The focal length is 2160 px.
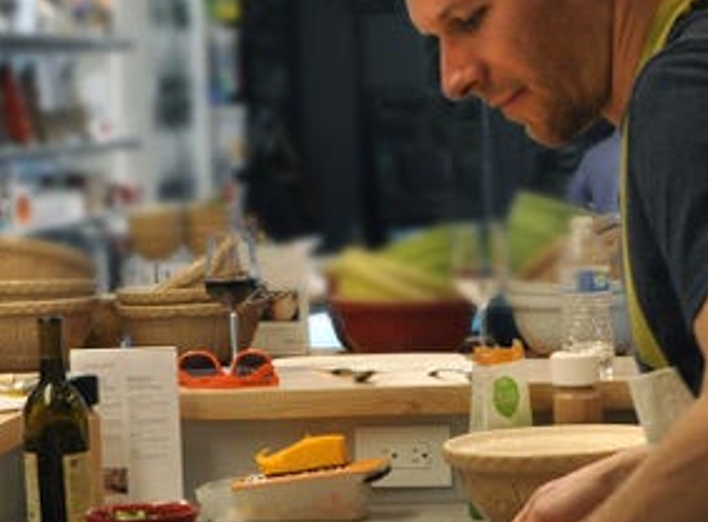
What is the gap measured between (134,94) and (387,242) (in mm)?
6397

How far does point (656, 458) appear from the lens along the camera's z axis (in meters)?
1.43

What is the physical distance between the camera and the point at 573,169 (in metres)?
4.12

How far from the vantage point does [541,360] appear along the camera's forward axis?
3.36m

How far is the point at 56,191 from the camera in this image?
8.55 metres

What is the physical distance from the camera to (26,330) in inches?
137

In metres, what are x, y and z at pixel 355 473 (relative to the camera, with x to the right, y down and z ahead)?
(0.00, 0.29, 2.94)

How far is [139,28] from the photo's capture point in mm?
10115

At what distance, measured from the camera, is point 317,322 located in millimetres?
3982

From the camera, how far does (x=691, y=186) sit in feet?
4.85

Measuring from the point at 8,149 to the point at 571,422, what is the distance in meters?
5.25

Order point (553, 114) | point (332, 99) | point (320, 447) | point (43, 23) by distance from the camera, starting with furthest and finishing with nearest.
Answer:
point (332, 99) > point (43, 23) > point (320, 447) > point (553, 114)

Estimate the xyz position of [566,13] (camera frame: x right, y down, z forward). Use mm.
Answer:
(173, -202, 1780)

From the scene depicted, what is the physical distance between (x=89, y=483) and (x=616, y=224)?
1.14 metres

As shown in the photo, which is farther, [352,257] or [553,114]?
[352,257]

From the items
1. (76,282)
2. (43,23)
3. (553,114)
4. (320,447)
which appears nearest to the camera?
(553,114)

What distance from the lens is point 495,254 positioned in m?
3.07

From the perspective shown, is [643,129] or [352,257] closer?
[643,129]

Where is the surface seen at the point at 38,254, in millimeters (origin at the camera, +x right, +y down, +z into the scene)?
(-531, -11, 3641)

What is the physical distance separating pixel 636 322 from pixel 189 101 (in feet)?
30.2

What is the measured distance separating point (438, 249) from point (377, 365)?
250 millimetres

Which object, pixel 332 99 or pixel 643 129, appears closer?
pixel 643 129

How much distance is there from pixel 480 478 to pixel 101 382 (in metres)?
0.58
